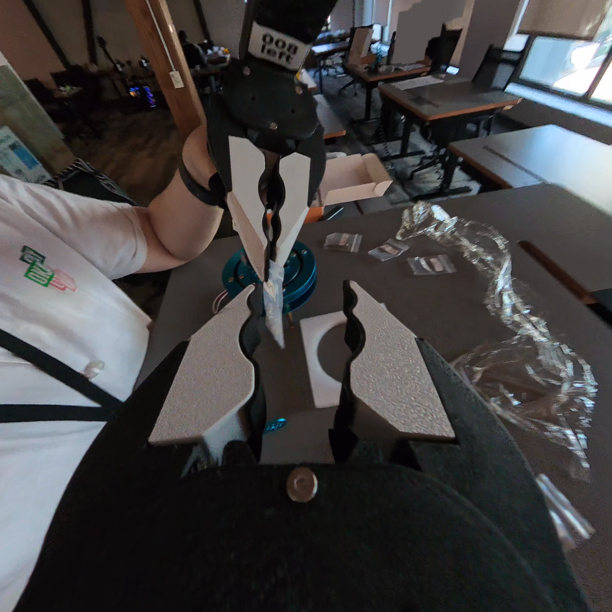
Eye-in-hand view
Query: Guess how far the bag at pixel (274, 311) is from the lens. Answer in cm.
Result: 18 centimetres
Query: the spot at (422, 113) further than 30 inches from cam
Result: Yep
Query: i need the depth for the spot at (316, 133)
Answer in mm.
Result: 205 millimetres
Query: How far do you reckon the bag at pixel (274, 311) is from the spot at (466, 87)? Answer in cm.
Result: 330 centimetres
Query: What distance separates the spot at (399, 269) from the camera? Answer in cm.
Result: 40 centimetres
